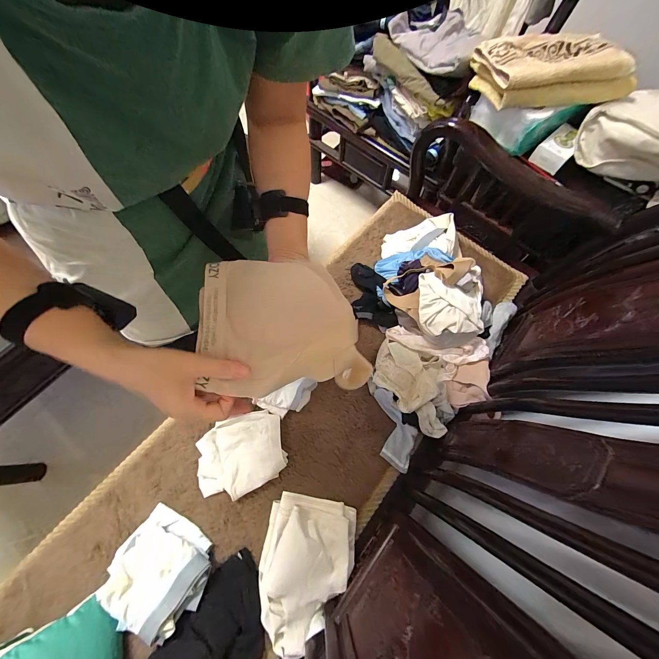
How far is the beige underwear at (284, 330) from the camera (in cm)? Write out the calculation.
Edge pixels: (198, 330), (358, 330)
Physical size ≈ 19.7 cm
Size in the image = 358 - 198 = 160 px
Focal length ≈ 290 px
Distance = focal length × physical size / size in the image = 290 × 19.7 / 160 = 35.7 cm
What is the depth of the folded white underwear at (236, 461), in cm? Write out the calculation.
Edge pixels: (198, 460), (288, 460)
Physical size ≈ 20.1 cm
Size in the image = 288 - 198 = 90 px
Distance = focal length × physical size / size in the image = 290 × 20.1 / 90 = 64.8 cm
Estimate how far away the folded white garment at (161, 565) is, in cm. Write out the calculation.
Edge pixels: (203, 533), (117, 629)
Physical size ≈ 24.9 cm
Size in the image = √((203 - 117)² + (629 - 533)²) = 129 px
Distance = focal length × physical size / size in the image = 290 × 24.9 / 129 = 56.0 cm
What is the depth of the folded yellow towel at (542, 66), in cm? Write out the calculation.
Edge pixels: (469, 80), (635, 70)
Physical size ≈ 41.2 cm
Size in the image = √((635 - 469)² + (80 - 70)²) = 166 px
Distance = focal length × physical size / size in the image = 290 × 41.2 / 166 = 72.0 cm
